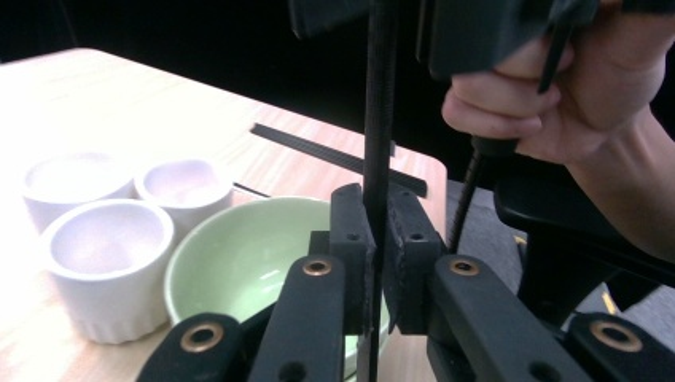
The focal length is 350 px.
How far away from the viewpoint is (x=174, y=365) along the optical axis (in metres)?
0.050

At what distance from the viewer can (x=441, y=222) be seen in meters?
0.386

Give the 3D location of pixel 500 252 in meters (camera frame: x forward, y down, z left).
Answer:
(1.446, 0.258, -0.684)

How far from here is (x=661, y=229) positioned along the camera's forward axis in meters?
0.255

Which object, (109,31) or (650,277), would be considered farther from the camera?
(109,31)

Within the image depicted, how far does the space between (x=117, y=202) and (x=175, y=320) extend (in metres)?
0.109

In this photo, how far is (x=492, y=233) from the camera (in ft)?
5.065

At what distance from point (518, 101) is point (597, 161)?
0.321ft

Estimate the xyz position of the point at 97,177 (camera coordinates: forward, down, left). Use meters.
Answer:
(0.252, -0.010, 0.177)

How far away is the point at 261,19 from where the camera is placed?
1.058 m

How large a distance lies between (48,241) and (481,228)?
159.4 cm

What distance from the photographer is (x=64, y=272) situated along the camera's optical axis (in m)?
0.170

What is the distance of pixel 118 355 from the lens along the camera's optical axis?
20.8 cm

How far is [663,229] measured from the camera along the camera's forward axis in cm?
25.5

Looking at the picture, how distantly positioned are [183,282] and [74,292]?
2.20 inches

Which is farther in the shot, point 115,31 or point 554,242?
point 115,31

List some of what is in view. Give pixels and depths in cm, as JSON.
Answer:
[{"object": "rod", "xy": [381, 96], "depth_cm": 8.1}, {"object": "bowl", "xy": [239, 263], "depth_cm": 22.5}]

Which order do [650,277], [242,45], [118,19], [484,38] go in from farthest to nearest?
[118,19]
[242,45]
[650,277]
[484,38]
